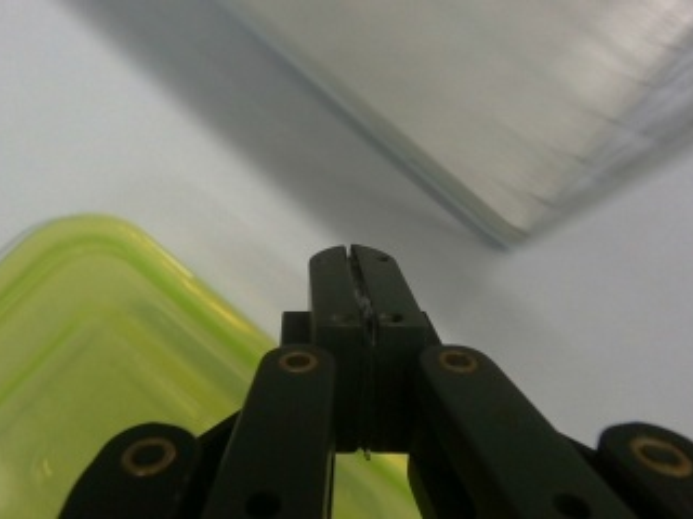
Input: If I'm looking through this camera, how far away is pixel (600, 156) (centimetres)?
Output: 20.6
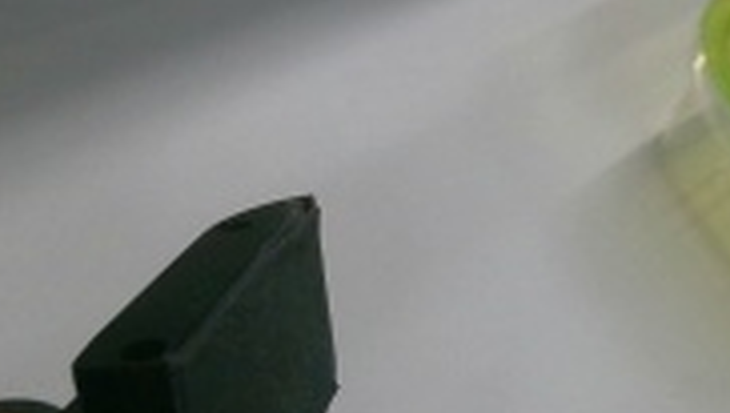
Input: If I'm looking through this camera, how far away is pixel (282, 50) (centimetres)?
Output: 22.3
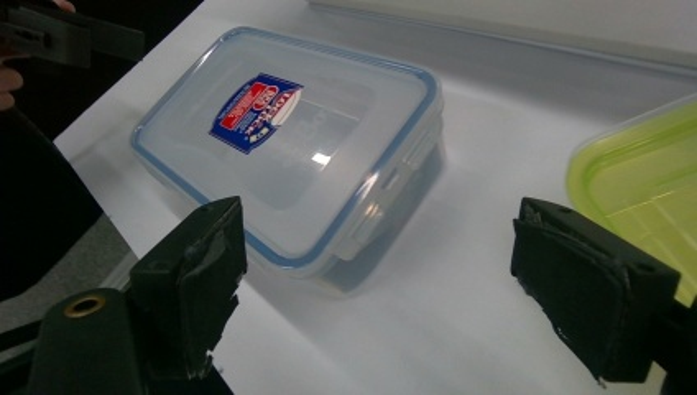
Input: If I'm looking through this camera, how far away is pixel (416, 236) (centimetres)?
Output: 21.1
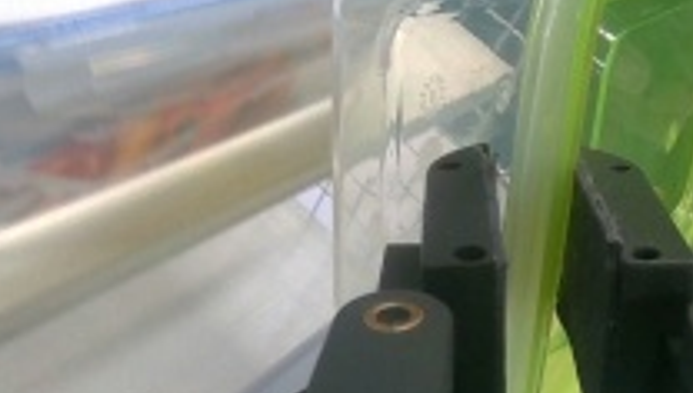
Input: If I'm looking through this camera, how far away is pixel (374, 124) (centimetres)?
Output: 17.0
